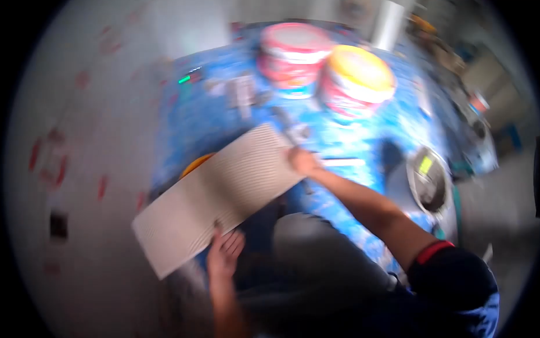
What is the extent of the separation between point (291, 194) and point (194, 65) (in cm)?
97.5

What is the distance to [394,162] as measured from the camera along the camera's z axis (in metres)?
0.81

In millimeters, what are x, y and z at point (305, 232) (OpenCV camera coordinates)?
(73, 132, 350)

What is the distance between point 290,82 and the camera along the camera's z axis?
2.754ft

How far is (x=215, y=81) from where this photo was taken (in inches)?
34.45

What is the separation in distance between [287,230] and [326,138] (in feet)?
2.07

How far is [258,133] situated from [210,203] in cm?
25.4

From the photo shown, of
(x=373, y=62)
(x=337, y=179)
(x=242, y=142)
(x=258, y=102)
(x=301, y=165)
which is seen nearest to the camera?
(x=337, y=179)

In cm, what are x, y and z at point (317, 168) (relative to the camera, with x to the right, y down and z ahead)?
(11.8, -0.2, 43.5)

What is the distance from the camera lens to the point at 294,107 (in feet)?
3.16

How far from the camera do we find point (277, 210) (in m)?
0.70

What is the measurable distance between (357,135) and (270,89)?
532 mm

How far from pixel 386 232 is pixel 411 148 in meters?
0.96

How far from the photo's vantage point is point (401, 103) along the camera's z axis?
961 mm

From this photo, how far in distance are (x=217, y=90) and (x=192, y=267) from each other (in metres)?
0.88

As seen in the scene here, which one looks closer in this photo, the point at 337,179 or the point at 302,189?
the point at 337,179

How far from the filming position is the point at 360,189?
1.196 ft

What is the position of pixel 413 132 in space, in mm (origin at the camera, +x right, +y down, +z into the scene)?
(1033, -274, 961)

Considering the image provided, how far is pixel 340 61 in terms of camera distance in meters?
0.59

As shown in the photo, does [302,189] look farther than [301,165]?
Yes

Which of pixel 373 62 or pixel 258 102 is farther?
pixel 258 102

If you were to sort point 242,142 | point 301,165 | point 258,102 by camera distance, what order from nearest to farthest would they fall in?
point 301,165
point 242,142
point 258,102

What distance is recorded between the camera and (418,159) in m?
0.58
